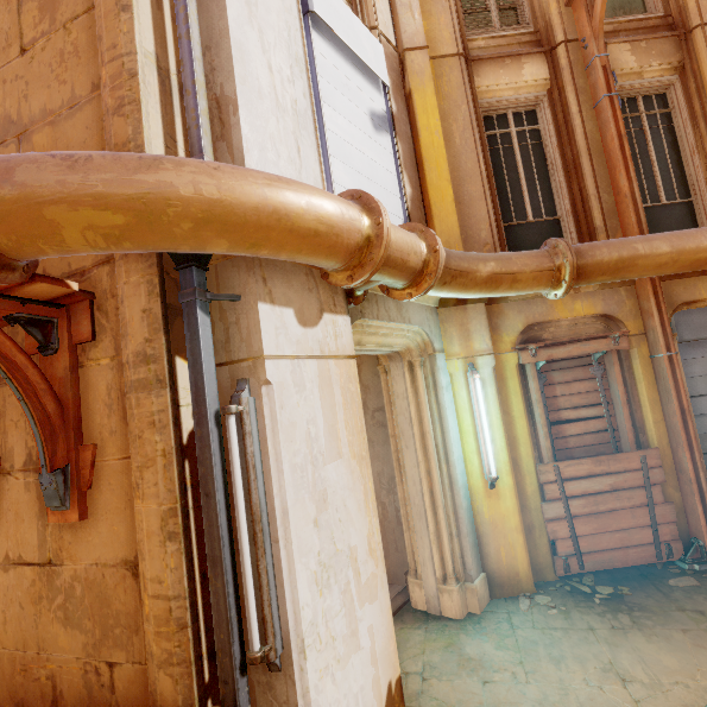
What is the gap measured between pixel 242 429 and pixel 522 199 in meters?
6.07

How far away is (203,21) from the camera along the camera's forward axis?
3.13 metres

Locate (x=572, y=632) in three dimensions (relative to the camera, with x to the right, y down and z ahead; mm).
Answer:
(2338, 2994, 4032)

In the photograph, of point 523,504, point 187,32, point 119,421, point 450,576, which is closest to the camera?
point 119,421

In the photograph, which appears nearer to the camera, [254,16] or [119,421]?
[119,421]

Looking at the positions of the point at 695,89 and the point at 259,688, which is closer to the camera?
the point at 259,688

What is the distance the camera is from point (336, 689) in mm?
2473

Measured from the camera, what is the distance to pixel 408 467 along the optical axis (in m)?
4.95

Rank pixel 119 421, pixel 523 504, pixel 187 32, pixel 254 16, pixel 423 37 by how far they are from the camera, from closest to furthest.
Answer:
pixel 119 421, pixel 187 32, pixel 254 16, pixel 523 504, pixel 423 37

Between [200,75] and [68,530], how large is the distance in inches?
136

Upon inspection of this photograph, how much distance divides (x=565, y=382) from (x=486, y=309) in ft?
5.55

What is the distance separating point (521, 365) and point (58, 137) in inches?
225

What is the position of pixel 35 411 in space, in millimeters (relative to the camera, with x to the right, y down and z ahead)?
(-2138, 394, 2511)

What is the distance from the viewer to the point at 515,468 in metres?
5.29

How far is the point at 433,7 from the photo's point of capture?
20.4 feet

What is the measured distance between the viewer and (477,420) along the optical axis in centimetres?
506

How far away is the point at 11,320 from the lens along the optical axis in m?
2.55

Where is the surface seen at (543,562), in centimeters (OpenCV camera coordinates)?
(258, 285, 514)

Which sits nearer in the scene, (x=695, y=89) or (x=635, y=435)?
(x=635, y=435)

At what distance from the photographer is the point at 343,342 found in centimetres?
322

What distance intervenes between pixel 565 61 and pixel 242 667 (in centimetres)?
861

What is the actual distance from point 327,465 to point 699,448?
587 centimetres

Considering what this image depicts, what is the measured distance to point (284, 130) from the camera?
131 inches
